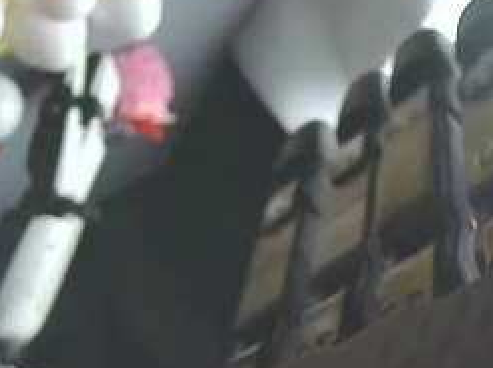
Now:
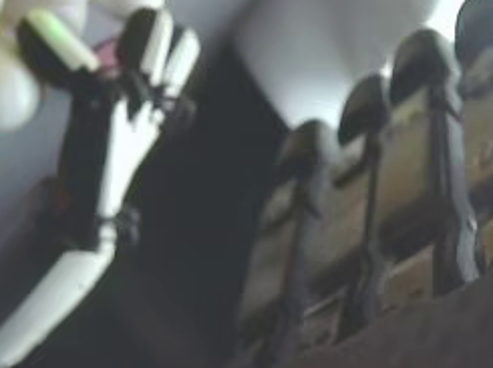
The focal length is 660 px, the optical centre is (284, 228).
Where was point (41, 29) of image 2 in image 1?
[41, 47]
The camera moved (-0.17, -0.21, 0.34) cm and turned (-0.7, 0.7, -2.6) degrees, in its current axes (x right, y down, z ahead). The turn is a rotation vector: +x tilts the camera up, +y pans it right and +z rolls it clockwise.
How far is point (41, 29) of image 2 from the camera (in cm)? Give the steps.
In image 1: (41, 47)
Lens distortion: small
Without the rotation = (41, 47) rotated by (0.7, -0.7, 2.6) degrees = (40, 26)
Parallax in y = 26 - 29 = -3 px, too small to triangulate
Estimated depth ≈ 28.9 cm
